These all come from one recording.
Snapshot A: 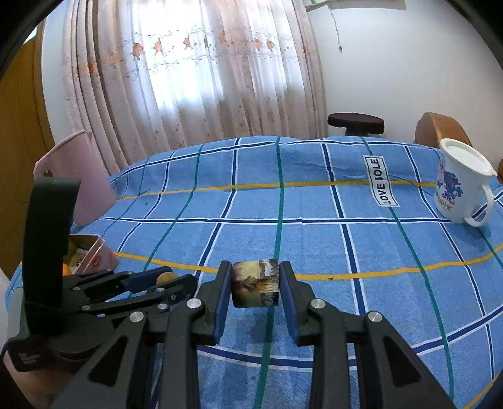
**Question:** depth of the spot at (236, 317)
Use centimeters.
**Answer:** The spot at (236, 317) lies at roughly 14.4 cm from the camera.

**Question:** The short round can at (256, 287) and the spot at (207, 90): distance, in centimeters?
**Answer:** The straight-line distance between the short round can at (256, 287) and the spot at (207, 90) is 132.6 cm.

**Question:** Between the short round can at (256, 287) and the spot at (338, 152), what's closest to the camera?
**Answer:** The short round can at (256, 287) and the spot at (338, 152) differ in depth, and the closer of them is the short round can at (256, 287).

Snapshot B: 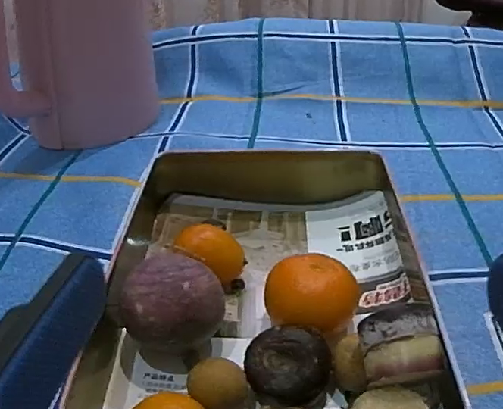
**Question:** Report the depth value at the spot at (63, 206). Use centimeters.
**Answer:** From where the picture was taken, the spot at (63, 206) is about 32.7 cm away.

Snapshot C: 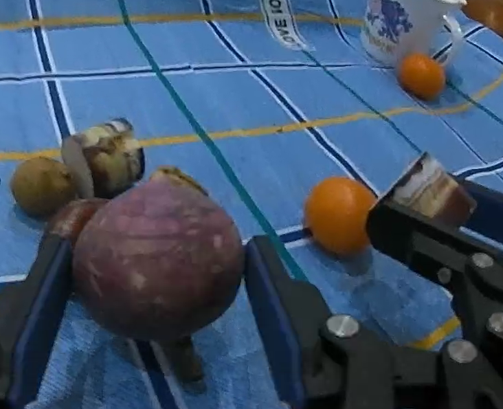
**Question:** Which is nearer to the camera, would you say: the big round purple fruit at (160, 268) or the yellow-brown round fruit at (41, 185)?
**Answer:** For the big round purple fruit at (160, 268) versus the yellow-brown round fruit at (41, 185), closer to the camera is the big round purple fruit.

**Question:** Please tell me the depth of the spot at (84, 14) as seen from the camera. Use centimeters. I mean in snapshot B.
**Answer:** Relative to the camera, the spot at (84, 14) sits at a depth of 34.4 cm.

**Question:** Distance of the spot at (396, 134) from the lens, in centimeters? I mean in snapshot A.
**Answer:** From where the picture was taken, the spot at (396, 134) is about 162.5 cm away.

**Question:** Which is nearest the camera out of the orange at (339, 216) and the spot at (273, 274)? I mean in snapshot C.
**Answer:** For the orange at (339, 216) versus the spot at (273, 274), closer to the camera is the spot at (273, 274).

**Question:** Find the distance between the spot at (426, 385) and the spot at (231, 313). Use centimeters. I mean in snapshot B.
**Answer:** The estimated distance from the spot at (231, 313) to the spot at (426, 385) is 11.7 cm.

